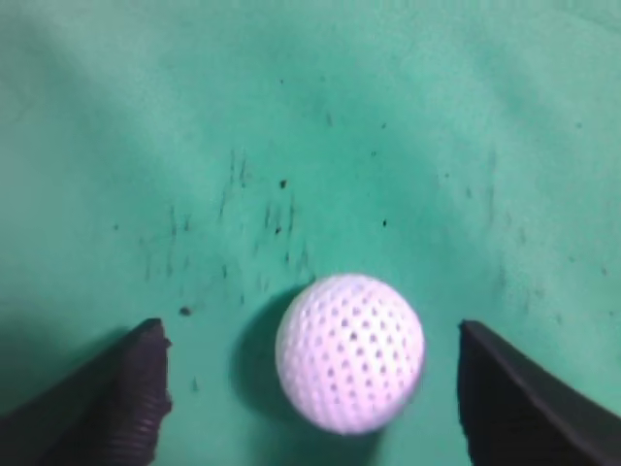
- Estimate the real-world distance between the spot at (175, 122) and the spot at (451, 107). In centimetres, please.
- ~9 centimetres
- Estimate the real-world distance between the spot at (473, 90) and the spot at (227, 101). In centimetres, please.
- ~8 centimetres
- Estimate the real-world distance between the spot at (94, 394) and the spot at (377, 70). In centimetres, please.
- ~12 centimetres
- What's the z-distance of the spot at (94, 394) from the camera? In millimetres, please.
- ~85 millimetres
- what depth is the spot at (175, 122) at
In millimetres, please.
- ~155 millimetres
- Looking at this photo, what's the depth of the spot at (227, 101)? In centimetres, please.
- ~16 centimetres
